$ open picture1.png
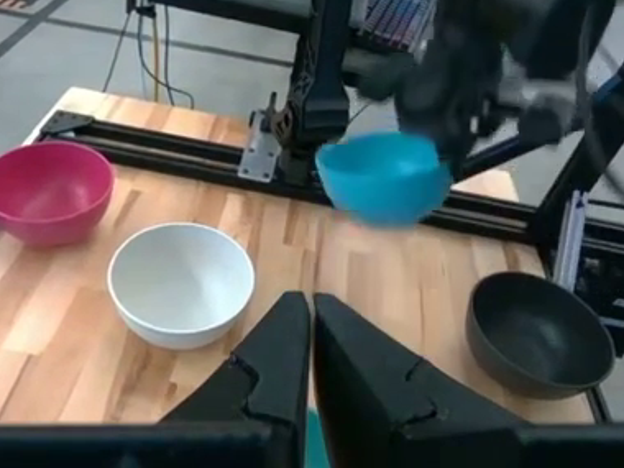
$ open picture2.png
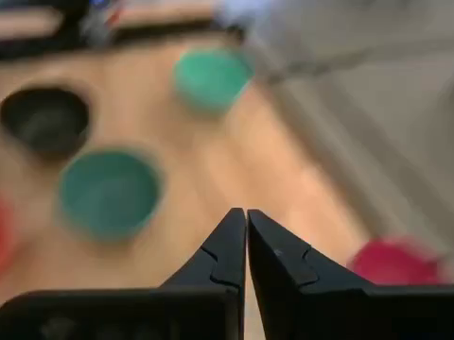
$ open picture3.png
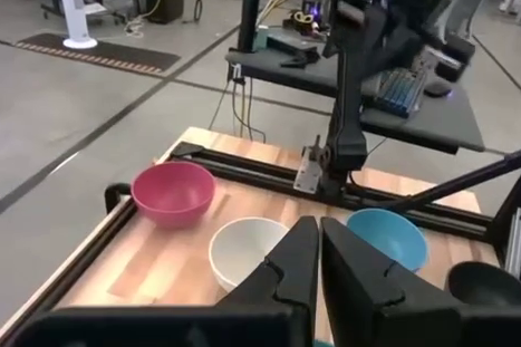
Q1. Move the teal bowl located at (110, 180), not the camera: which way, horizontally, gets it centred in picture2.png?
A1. right

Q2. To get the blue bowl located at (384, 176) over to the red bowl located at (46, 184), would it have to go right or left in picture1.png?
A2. left

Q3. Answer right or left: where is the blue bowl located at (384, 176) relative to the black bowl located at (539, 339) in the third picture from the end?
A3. left

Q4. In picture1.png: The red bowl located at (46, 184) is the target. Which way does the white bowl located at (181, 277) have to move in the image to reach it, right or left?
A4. left

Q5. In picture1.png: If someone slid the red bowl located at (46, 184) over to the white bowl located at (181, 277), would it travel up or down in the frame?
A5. down

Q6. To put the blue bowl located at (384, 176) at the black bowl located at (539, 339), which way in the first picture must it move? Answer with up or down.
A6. down

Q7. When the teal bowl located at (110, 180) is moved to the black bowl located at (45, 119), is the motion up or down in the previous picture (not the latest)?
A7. up

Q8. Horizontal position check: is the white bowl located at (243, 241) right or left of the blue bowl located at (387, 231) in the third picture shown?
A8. left

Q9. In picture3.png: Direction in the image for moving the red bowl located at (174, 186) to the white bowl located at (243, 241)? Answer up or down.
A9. down

